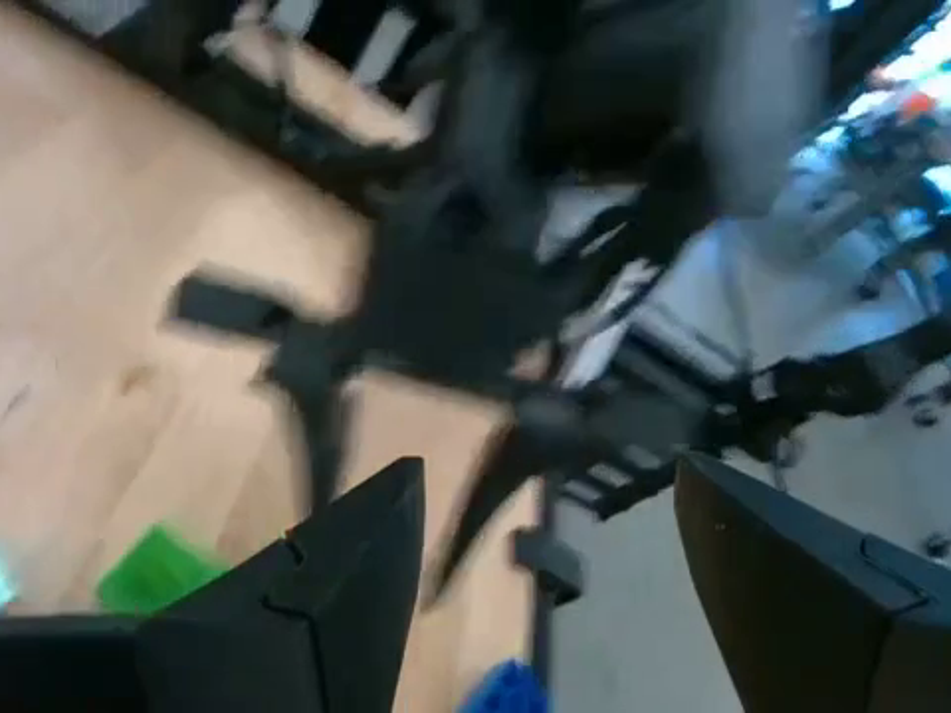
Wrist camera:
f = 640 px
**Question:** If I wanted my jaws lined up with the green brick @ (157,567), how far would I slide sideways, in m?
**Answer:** 0.142 metres to the left or so.

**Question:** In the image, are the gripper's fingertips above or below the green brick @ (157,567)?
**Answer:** In the image, the gripper's fingertips are above the green brick @ (157,567).

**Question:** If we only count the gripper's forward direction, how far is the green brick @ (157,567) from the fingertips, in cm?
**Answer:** About 11.4 centimetres along the axis.

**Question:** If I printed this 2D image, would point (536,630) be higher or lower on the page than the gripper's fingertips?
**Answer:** In the 2D image, point (536,630) appears lower than the gripper's fingertips.

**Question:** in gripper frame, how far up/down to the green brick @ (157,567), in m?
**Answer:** Go 0.108 metres down.

